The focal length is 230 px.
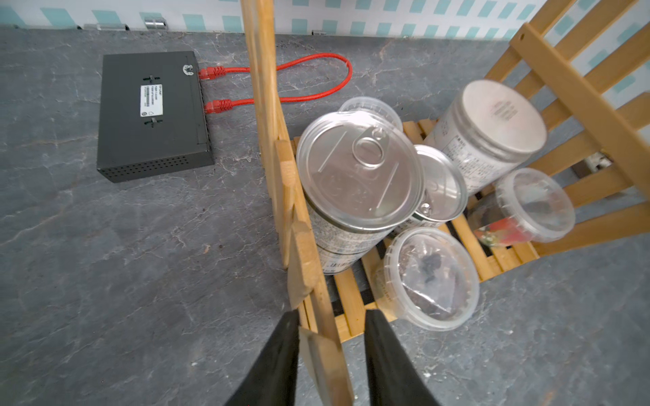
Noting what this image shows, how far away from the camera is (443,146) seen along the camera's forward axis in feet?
0.756

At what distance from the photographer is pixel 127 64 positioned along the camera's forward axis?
0.272m

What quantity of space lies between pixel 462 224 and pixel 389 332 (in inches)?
9.56

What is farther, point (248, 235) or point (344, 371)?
point (248, 235)

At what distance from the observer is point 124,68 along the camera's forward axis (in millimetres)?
269

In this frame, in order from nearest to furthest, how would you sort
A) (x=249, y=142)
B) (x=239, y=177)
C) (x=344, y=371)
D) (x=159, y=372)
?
(x=344, y=371) < (x=159, y=372) < (x=239, y=177) < (x=249, y=142)

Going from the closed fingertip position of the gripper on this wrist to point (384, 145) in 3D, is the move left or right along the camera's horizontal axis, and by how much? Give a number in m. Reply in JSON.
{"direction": "right", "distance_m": 0.035}

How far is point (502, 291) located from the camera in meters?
0.264

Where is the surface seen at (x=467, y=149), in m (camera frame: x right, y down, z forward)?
(0.129, -0.041, 0.210)

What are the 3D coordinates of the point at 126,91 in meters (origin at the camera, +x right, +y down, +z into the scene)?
(-0.229, -0.112, 0.256)

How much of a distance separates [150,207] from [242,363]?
0.169 metres

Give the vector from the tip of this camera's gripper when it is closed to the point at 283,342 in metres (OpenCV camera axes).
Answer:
(-0.015, -0.004, -0.018)

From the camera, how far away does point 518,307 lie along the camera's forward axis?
0.850 ft

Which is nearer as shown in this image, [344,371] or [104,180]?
[344,371]

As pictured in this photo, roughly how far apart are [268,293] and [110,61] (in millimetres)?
316

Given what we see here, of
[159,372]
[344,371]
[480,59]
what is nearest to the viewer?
[344,371]

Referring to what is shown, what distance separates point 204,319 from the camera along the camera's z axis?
200mm

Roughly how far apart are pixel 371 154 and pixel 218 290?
183mm

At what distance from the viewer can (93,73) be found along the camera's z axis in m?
0.289

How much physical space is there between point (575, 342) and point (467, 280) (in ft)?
0.692

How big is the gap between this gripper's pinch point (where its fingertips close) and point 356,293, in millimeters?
133

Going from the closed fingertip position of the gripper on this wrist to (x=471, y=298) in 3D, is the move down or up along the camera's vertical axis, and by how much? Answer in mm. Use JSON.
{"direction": "down", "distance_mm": 20}

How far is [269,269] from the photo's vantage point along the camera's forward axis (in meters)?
0.227

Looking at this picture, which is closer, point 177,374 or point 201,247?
point 177,374

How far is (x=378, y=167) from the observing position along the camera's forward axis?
0.133 m

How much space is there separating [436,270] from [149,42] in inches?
18.08

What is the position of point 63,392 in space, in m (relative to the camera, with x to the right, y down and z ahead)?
(-0.194, 0.135, 0.166)
